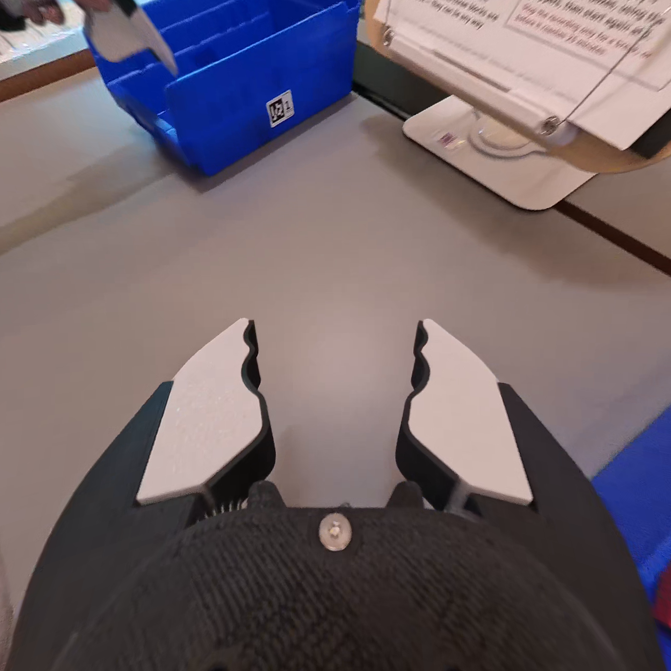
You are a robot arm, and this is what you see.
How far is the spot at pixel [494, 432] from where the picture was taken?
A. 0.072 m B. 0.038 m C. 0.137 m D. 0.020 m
A
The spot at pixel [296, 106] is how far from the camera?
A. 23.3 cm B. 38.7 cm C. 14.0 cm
B
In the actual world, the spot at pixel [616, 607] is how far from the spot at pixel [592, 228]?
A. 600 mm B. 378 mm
B
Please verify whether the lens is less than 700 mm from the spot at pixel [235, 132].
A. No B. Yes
B
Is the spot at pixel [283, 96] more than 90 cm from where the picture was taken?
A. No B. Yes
A
